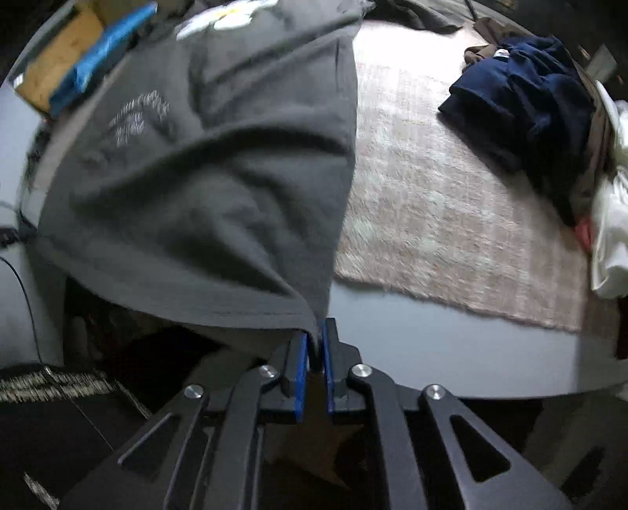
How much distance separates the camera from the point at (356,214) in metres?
0.164 m
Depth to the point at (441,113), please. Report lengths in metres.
0.174 m
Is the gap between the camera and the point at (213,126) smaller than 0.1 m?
Nope
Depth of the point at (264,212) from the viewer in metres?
0.127 m
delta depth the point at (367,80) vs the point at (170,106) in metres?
0.051 m
